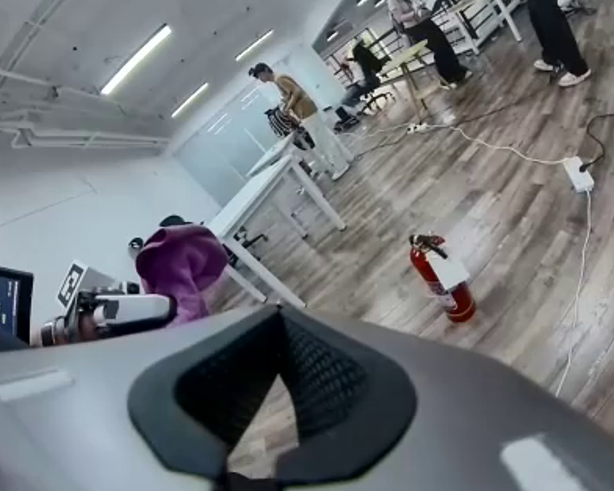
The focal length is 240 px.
Work out how far the surface at (489, 172) is from the surface at (162, 161). (in feet) Tell me briefly. Answer: Roughly 21.1 feet in a straight line.
What's the depth to the surface at (356, 127) (feet)? Tell me briefly. Answer: Somewhere near 12.3 feet.
How far is the surface at (162, 161) from me, looking through this camera (feet)? Tell me briefly. Answer: Maybe 16.8 feet.
What depth does the camera see the surface at (397, 147) at (feet)? Tell me briefly. Answer: Somewhere near 7.3 feet.
Find the distance between the surface at (470, 333) and the camera. (in feet) Answer in a sentence. Answer: The depth is 2.7 feet.
Please tell me the depth of the surface at (288, 85) as seen from the camera. (in feet) Answer in a sentence. Answer: It's roughly 7.3 feet from the lens.
Work out how far the surface at (241, 60) is from the camera's viewpoint. (in feet) Tell me briefly. Answer: Depth: 14.1 feet.
